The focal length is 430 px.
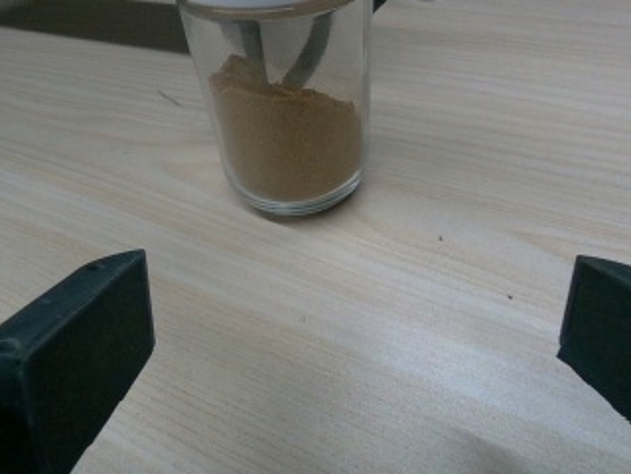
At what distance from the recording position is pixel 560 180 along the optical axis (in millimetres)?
209

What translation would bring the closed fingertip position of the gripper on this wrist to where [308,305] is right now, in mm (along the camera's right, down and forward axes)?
(-12, 20, 57)

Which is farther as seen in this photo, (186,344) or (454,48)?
(454,48)

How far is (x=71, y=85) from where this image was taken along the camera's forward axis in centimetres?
32.3

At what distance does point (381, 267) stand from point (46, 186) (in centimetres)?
19.0

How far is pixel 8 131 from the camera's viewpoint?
28.2 centimetres

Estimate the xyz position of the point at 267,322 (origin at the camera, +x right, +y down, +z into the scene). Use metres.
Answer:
(-0.019, 0.033, 0.165)

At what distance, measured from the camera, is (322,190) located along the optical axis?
0.20 meters

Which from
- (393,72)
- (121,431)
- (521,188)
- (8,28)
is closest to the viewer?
(121,431)

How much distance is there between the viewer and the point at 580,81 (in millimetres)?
270

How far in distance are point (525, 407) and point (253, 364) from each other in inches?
3.62

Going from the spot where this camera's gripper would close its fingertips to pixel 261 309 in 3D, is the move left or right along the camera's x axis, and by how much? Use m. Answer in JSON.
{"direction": "left", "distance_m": 0.031}

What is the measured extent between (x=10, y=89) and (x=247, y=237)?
26.4 centimetres

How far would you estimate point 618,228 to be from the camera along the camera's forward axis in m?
0.18

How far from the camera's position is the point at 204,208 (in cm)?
21.4

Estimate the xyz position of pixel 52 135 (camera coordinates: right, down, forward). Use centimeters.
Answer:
(-16.9, -6.5, 27.5)

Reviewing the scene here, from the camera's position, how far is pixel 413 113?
0.26 m

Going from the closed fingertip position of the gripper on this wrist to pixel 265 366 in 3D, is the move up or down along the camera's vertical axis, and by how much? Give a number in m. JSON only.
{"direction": "down", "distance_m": 0.040}

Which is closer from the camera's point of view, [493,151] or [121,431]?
[121,431]

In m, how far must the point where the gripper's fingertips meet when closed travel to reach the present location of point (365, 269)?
0.07

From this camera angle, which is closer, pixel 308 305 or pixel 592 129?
pixel 308 305

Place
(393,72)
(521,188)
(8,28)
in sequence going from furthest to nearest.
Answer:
(8,28) → (393,72) → (521,188)

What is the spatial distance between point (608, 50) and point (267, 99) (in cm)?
26.8

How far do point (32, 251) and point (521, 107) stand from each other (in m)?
0.28

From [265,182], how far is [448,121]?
123mm

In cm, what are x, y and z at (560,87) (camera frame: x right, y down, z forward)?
(15.4, -9.3, 26.7)

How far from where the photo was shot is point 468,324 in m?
0.16
